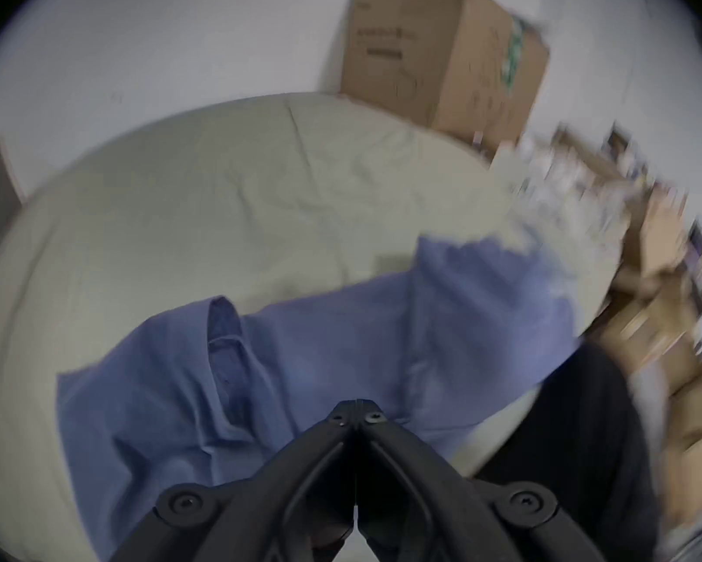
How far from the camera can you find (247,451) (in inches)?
4.88

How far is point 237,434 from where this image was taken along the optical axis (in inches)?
5.01

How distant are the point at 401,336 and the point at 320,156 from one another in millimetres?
322

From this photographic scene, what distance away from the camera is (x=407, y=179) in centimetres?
36.1

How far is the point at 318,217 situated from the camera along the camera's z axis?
0.865 feet

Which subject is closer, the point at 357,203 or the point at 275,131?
the point at 357,203

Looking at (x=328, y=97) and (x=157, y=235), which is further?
(x=328, y=97)

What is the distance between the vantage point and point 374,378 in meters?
0.158

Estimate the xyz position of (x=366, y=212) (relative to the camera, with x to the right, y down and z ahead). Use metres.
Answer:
(0.017, -0.080, 0.283)

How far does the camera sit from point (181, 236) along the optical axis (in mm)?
222

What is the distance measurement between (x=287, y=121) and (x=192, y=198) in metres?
0.355

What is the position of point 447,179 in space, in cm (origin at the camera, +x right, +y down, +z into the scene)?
(16.6, -17.8, 39.1)

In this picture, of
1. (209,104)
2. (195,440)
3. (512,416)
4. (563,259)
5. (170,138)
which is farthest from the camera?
(209,104)

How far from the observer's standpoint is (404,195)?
0.324 metres

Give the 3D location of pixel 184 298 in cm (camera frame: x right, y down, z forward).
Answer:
(-14.0, 1.2, 17.8)

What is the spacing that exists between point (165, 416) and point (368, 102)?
1.025 meters

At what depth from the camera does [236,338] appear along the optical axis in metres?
0.155

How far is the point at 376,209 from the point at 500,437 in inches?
10.61

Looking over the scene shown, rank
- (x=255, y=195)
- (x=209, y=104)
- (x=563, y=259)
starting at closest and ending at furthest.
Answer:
(x=255, y=195), (x=563, y=259), (x=209, y=104)

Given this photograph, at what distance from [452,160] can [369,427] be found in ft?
1.793

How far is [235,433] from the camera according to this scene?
0.417ft

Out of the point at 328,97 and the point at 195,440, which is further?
the point at 328,97
